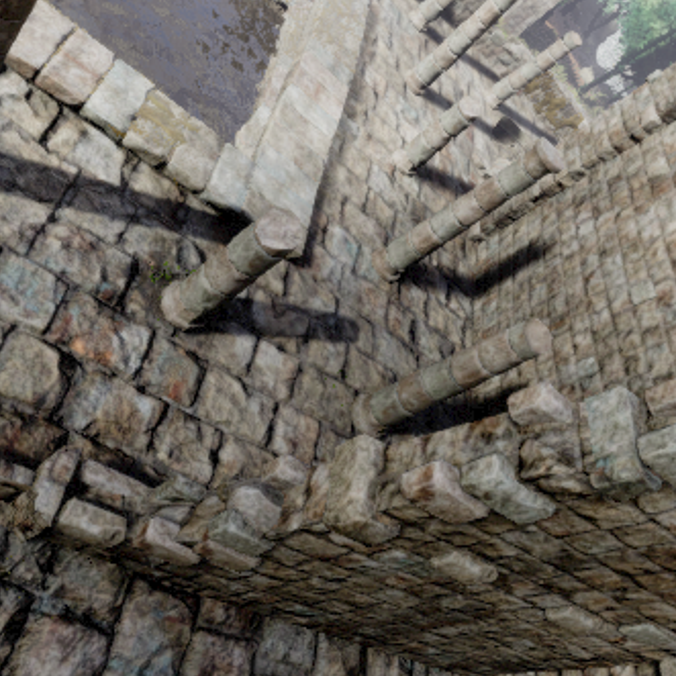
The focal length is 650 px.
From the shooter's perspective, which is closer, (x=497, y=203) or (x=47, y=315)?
(x=47, y=315)

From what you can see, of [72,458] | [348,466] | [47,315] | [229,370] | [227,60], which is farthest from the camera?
[227,60]

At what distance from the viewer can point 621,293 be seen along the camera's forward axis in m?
11.4

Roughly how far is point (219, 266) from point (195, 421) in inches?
79.3

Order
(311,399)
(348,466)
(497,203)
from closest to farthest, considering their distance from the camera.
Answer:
(348,466), (311,399), (497,203)

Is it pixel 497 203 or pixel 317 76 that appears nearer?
pixel 497 203

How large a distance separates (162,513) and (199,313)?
110 inches

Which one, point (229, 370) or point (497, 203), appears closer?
point (229, 370)

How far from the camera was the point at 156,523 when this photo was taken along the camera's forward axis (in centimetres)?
648

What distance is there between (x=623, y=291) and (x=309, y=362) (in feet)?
19.2

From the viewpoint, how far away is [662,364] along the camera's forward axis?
10.1 metres

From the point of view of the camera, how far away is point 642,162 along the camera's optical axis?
41.1 ft

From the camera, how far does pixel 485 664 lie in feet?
29.7

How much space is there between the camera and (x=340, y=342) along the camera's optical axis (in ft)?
36.0

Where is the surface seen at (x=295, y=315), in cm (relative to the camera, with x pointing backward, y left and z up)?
(-1051, 64, 41)

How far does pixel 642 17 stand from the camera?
112 feet

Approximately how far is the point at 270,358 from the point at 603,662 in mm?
5886

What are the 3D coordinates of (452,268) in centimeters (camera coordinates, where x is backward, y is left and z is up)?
(-1466, -266, 164)

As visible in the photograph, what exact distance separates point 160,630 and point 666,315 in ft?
28.5

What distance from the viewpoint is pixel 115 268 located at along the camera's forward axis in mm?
8620

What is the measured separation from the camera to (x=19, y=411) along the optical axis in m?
7.17

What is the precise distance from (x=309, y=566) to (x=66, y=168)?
5.90 m

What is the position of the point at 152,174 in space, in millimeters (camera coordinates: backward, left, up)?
(-9660, 2683, 2438)
